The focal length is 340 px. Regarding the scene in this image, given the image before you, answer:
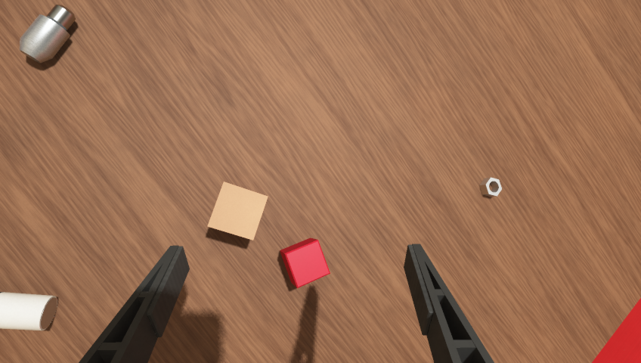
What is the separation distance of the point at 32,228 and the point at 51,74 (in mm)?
108

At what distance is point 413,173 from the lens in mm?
310

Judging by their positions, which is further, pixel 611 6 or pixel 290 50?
pixel 611 6

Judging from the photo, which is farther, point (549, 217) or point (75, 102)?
point (549, 217)

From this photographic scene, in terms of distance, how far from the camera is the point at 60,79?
0.24m

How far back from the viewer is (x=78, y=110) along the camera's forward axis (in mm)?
245

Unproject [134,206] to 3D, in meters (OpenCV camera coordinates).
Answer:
(-0.134, 0.018, 0.248)

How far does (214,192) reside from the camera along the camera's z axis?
264mm

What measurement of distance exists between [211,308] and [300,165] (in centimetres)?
12.8

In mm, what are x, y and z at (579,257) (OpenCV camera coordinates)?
(264, 77, 351)

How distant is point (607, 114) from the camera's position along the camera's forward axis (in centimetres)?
38.1

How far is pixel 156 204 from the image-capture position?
0.828 ft

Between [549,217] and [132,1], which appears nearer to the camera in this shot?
[132,1]

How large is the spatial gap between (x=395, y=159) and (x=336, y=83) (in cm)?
8.5

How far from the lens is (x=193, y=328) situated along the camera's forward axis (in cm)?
25.0

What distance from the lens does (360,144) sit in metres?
0.30

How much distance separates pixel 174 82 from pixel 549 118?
0.36 meters
